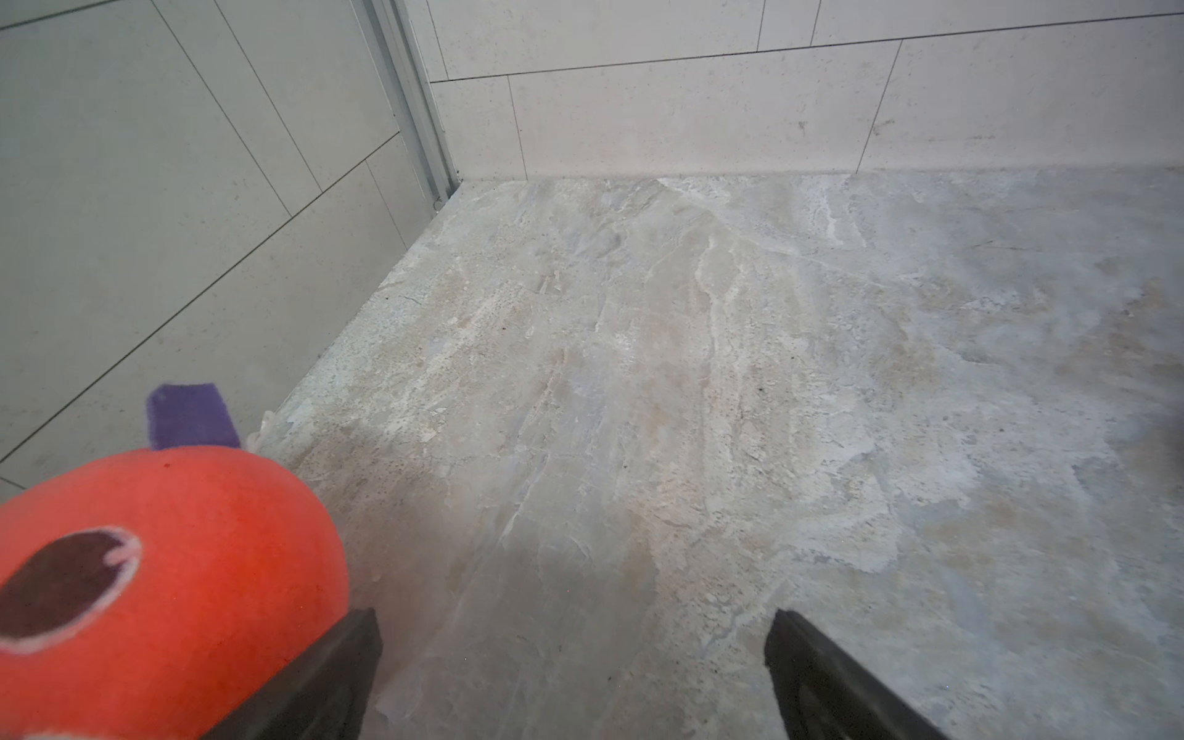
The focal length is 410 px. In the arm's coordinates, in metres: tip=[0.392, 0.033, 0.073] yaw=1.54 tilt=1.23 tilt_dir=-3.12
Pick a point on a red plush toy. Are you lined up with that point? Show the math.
Red plush toy: pixel (159, 576)
Going straight down, the gripper lands at: (598, 681)
Error right in the picture ≈ -0.089 m
Error up in the picture ≈ 0.005 m
Picture right, in the arm's axes = (cos(yaw), sin(yaw)) = (cos(1.54), sin(1.54)) = (0.031, 1.000)
Picture up, in the arm's axes = (-sin(yaw), cos(yaw)) = (-1.000, 0.031)
Move = error right · picture right + error up · picture up = -0.089 · (0.031, 1.000) + 0.005 · (-1.000, 0.031) = (-0.008, -0.089) m
Target = tip + move = (0.392, 0.033) + (-0.008, -0.089) = (0.384, -0.056) m
Length of the move = √((-0.008)² + (-0.089)²) = 0.089 m
Lined up (within 0.02 m)? 0.089 ≥ 0.02, so no
